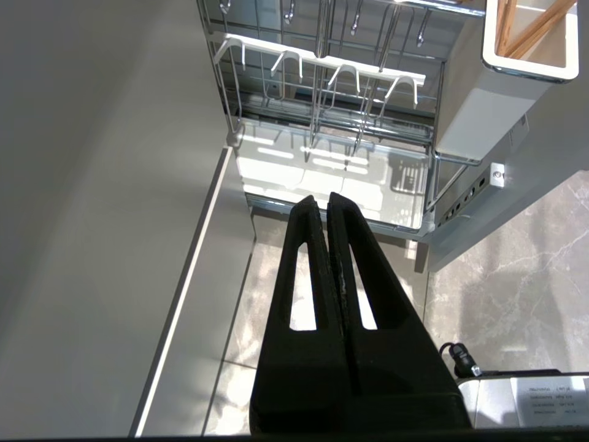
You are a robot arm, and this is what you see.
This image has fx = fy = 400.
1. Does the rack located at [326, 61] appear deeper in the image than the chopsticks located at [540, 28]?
yes
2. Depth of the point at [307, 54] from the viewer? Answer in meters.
Close to 0.453 m.
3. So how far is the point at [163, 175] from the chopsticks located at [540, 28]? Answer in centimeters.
I'd say 35.5 cm.
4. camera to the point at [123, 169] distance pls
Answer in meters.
About 0.243 m from the camera.
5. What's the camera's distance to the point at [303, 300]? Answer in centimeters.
Roughly 87.8 cm.
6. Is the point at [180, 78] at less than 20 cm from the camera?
no
